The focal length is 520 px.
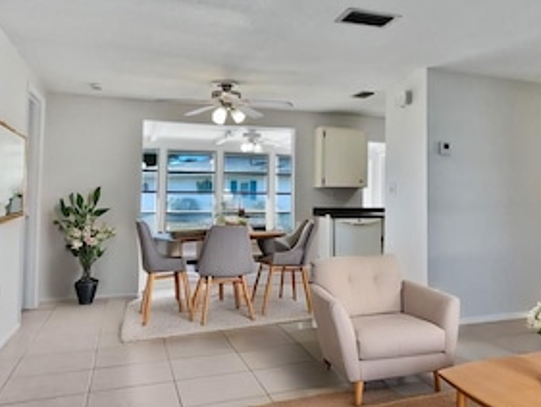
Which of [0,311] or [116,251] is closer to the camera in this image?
[0,311]

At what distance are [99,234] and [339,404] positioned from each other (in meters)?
4.41

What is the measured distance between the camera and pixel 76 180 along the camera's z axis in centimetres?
710

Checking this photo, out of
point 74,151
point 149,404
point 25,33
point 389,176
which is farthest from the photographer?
point 74,151

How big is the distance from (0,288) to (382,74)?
390cm

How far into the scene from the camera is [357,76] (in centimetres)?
542

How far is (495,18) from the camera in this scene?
3504 millimetres

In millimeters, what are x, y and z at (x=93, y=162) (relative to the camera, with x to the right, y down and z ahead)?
(-2088, -494, 7148)

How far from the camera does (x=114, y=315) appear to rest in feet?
19.6

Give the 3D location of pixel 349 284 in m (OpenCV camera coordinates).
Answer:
(0.59, 0.58, 3.65)

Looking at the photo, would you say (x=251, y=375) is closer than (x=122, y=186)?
Yes

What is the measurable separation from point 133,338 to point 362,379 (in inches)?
97.4

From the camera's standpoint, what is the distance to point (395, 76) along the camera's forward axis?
5.28 metres

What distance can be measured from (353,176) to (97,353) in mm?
4264

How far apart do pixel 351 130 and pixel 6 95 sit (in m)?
4.32

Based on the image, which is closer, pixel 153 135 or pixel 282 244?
pixel 282 244

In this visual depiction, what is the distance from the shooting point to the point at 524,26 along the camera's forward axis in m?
3.61

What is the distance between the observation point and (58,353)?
453 centimetres

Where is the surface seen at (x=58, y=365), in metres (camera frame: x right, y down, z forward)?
(-1.48, 1.20, 4.21)

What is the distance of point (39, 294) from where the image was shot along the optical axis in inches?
268

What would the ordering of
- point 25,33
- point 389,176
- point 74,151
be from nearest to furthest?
point 25,33, point 389,176, point 74,151

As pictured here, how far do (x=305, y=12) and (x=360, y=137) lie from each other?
3995mm

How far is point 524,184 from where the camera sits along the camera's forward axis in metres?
5.14
